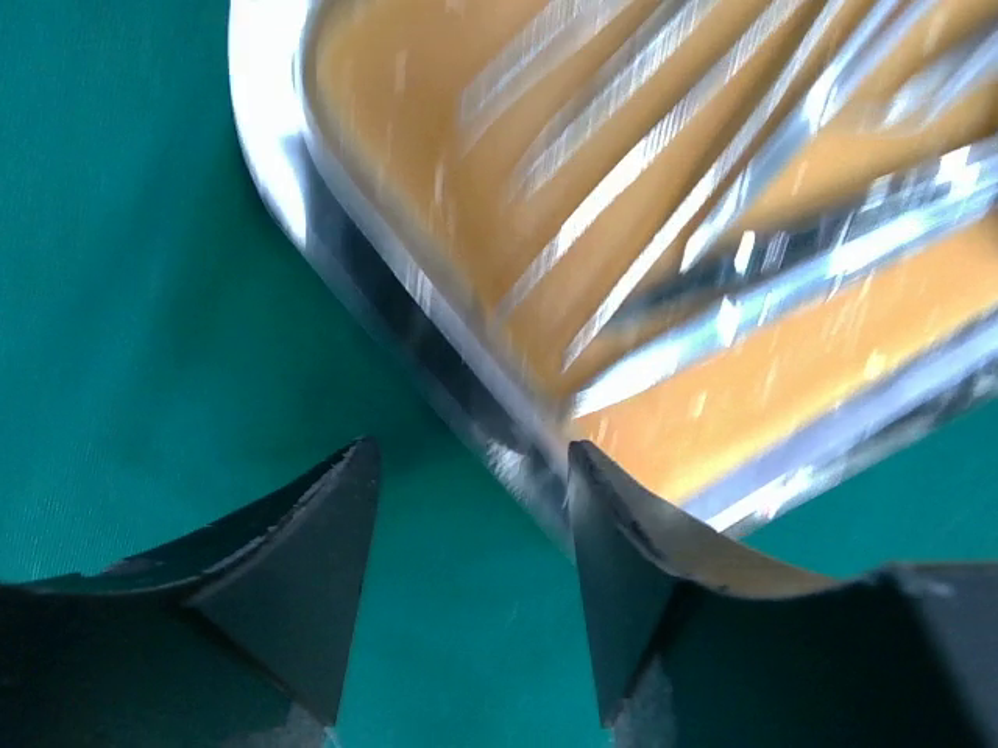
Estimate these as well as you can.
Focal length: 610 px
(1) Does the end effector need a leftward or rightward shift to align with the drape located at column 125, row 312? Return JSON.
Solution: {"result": "left"}
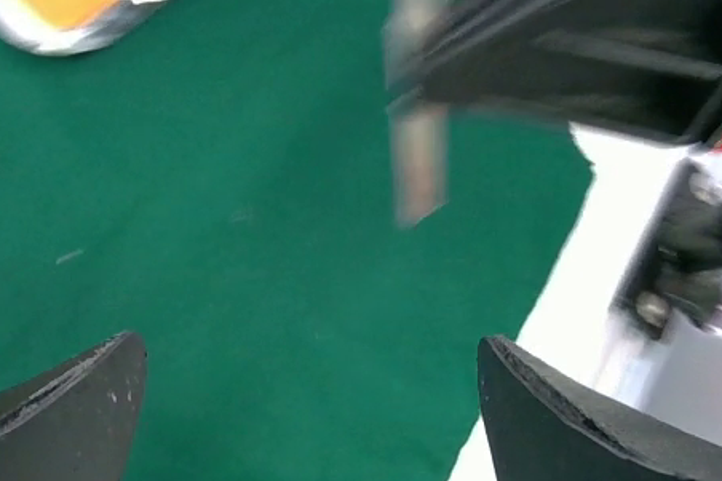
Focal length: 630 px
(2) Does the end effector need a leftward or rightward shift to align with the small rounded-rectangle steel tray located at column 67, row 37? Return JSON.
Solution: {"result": "left"}
